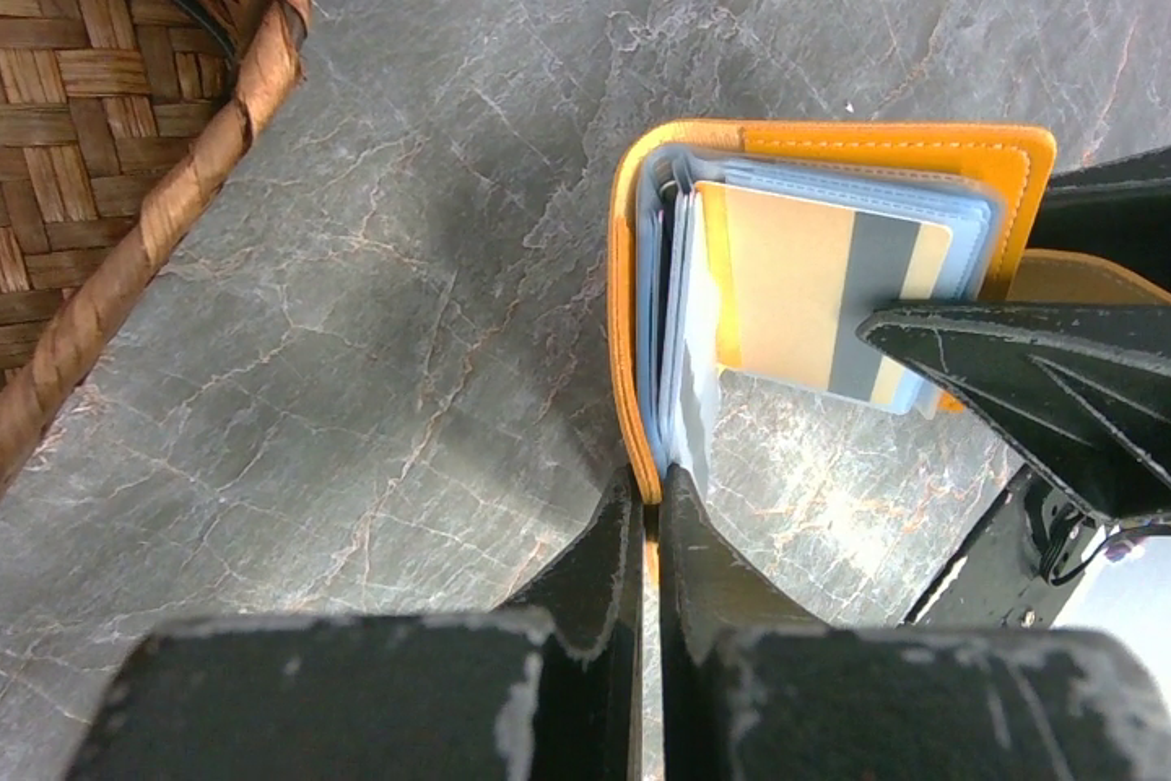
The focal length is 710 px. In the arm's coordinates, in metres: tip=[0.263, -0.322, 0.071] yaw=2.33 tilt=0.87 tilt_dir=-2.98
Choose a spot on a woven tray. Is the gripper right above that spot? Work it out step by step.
Woven tray: at (121, 93)
Spot straight below the gripper: (534, 424)
Offset right in the picture ≈ -0.084 m
Offset up in the picture ≈ 0.078 m
Picture right, in the arm's axes = (cos(yaw), sin(yaw)) = (cos(2.33), sin(2.33)) = (-0.688, 0.725)
Picture up, in the arm's axes = (-sin(yaw), cos(yaw)) = (-0.725, -0.688)
Move = offset right × picture right + offset up × picture up = -0.084 × (-0.688, 0.725) + 0.078 × (-0.725, -0.688) = (0.001, -0.115) m
New position = tip + move = (0.263, -0.322) + (0.001, -0.115) = (0.264, -0.437) m
Distance to move = √(0.001² + (-0.115)²) = 0.115 m
Lined up (within 0.02 m)? 0.115 ≥ 0.02, so no
